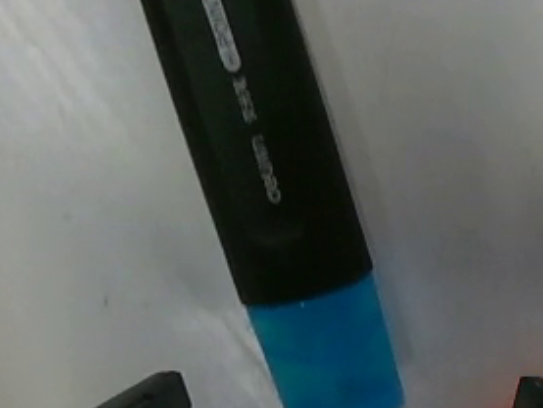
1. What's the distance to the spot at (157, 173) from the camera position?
0.159 metres.
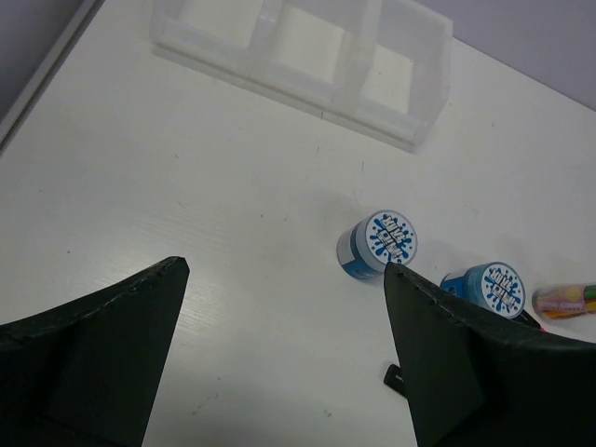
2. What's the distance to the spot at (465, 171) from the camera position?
0.534 metres.
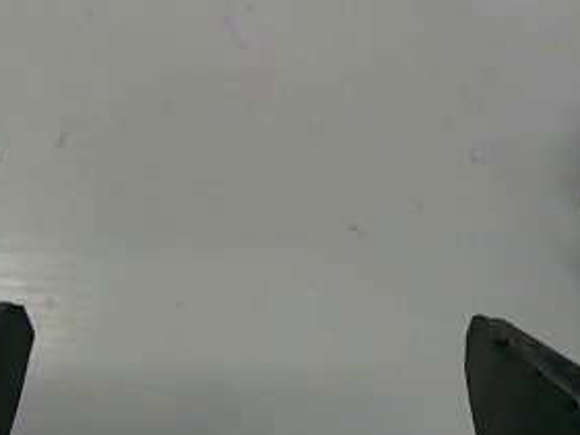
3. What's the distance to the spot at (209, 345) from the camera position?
0.359 metres.
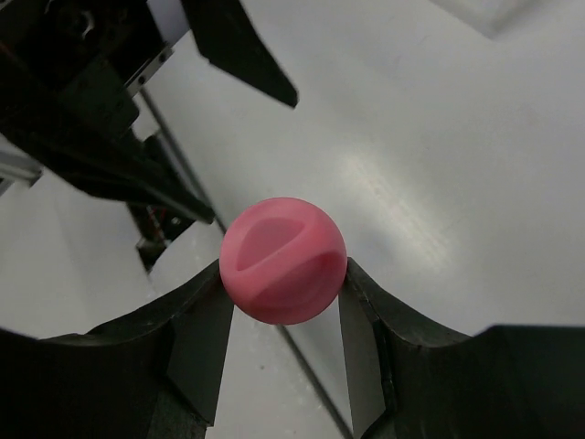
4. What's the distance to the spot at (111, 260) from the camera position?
0.610 metres.
